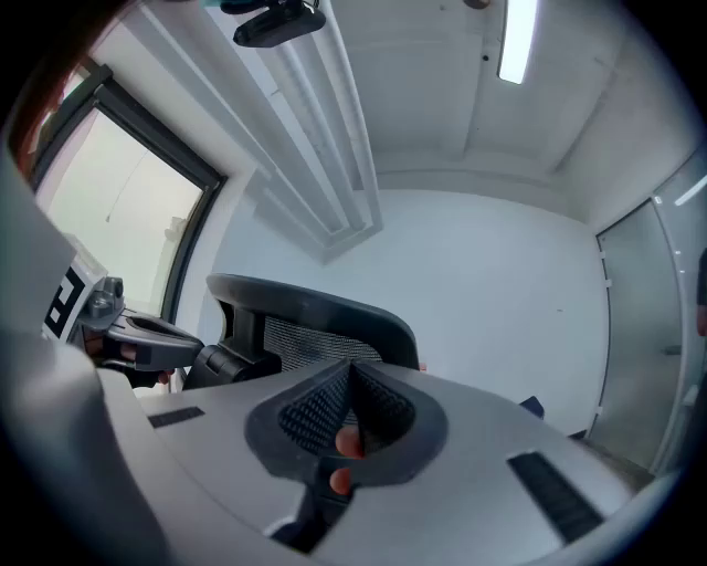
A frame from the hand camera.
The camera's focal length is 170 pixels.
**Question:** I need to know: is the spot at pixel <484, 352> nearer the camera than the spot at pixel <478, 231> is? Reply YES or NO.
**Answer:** YES

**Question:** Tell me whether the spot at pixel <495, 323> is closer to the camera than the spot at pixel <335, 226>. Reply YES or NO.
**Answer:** YES

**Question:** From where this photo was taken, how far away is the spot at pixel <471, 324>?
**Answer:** Maybe 1.09 meters.

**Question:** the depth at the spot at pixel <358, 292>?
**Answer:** 1.39 meters, roughly.

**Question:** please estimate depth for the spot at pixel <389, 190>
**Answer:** 1.60 meters, roughly.

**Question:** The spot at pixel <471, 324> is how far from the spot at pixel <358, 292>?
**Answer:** Roughly 0.93 meters in a straight line.

